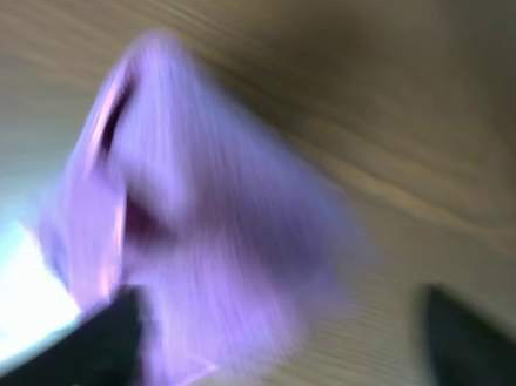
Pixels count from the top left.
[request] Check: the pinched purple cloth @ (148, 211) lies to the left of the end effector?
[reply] Yes
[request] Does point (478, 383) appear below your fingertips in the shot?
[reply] Yes
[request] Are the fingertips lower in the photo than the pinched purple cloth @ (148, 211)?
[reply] Yes
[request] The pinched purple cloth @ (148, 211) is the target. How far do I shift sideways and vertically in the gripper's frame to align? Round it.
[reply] Left: 4in and down: 3in
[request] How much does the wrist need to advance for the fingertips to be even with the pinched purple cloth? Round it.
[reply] 7in
